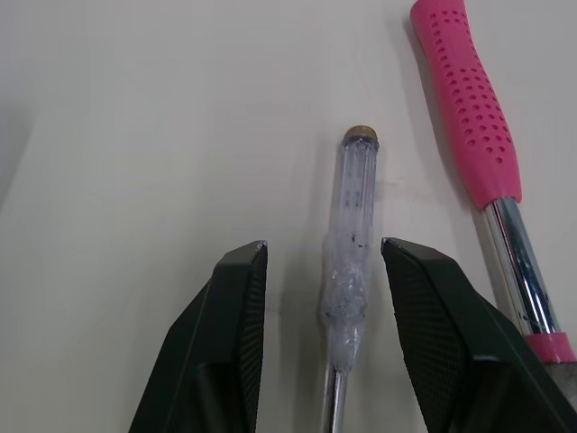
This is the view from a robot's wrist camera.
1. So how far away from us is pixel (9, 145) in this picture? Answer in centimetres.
roughly 15.1 centimetres
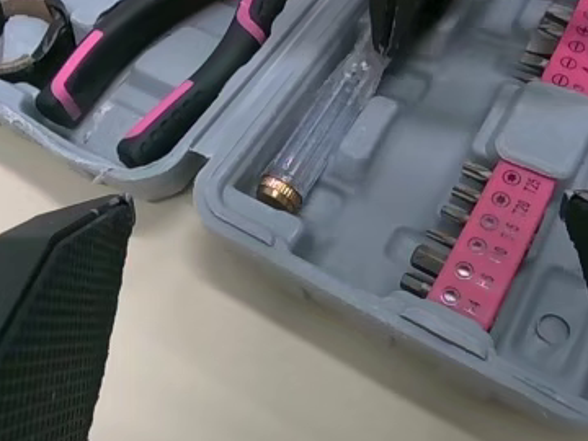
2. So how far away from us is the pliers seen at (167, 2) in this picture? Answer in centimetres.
roughly 22.1 centimetres
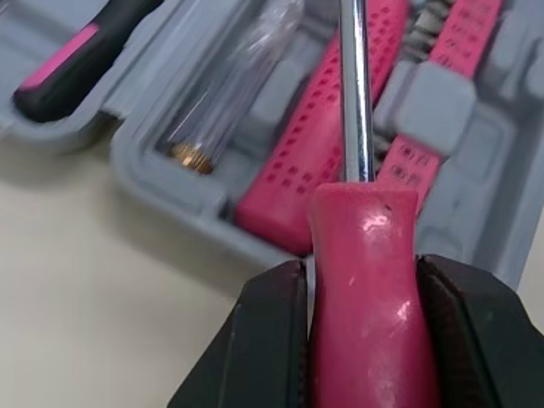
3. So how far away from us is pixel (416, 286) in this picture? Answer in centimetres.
roughly 8.4 centimetres
